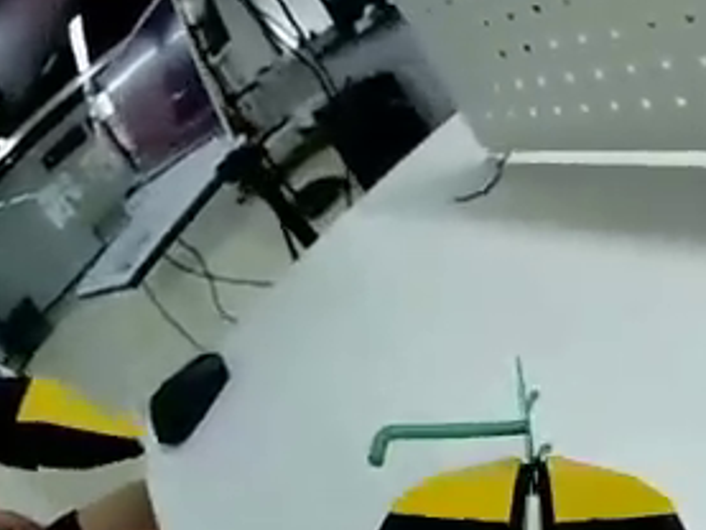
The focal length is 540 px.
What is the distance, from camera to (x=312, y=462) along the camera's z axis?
320mm

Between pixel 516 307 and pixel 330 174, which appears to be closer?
pixel 516 307

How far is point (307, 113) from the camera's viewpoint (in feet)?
16.347

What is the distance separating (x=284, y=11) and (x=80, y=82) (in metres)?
2.570

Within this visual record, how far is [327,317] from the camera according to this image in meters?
0.446

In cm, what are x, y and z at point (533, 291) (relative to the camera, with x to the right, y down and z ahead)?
(10.6, 1.7, 30.5)

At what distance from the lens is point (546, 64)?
330mm

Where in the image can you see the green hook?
(444, 431)

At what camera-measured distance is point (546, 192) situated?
37.6cm

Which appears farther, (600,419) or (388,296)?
(388,296)

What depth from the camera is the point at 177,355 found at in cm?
283.1

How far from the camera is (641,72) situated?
0.271 m

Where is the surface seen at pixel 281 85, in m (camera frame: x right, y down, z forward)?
(-0.747, -1.651, 4.922)

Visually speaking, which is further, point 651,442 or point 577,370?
point 577,370

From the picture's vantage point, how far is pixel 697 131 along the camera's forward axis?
26.7 cm

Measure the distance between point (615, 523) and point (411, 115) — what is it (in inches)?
97.55

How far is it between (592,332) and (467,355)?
7.7 centimetres

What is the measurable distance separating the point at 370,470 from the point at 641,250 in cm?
19.5
